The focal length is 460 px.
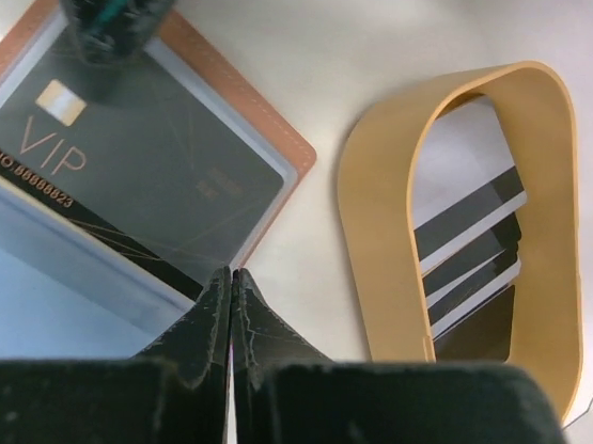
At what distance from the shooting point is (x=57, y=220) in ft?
0.418

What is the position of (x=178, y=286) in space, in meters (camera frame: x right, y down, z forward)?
(-0.040, 0.022, 0.152)

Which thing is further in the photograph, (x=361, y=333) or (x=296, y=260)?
(x=361, y=333)

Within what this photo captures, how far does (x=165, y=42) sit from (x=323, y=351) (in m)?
0.142

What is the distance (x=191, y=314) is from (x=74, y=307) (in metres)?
0.056

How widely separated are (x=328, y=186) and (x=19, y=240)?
0.117 m

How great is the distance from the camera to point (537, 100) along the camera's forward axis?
0.208 m

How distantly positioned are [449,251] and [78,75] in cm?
16.0

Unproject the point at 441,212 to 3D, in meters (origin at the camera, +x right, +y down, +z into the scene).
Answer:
(0.060, -0.004, 0.204)

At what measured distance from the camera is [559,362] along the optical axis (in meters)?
0.256

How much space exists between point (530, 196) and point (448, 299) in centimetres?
6.5

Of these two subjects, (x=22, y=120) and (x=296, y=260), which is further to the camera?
(x=296, y=260)

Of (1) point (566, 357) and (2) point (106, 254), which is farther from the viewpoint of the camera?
(1) point (566, 357)

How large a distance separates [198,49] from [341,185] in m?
0.076

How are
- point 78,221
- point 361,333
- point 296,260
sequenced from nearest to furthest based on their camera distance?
point 78,221 < point 296,260 < point 361,333

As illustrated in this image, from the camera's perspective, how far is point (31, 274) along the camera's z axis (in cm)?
12.5

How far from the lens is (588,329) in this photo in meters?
0.343

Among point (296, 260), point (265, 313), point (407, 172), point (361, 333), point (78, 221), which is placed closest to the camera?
point (265, 313)

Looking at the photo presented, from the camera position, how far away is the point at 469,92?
0.220 m

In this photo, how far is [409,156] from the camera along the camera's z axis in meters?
0.158

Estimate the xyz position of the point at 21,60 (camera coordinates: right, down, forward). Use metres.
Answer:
(-0.076, -0.045, 0.120)

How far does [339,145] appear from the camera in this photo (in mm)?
193

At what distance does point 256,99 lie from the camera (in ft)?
0.541
